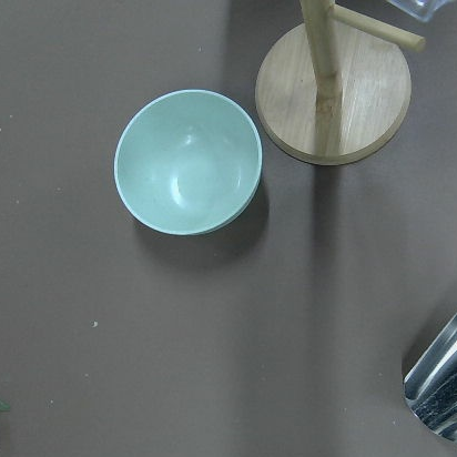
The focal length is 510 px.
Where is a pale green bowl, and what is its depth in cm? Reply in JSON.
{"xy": [189, 150], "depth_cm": 50.2}
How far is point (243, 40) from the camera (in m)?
0.53
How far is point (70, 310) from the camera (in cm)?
50.5
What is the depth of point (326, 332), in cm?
47.0
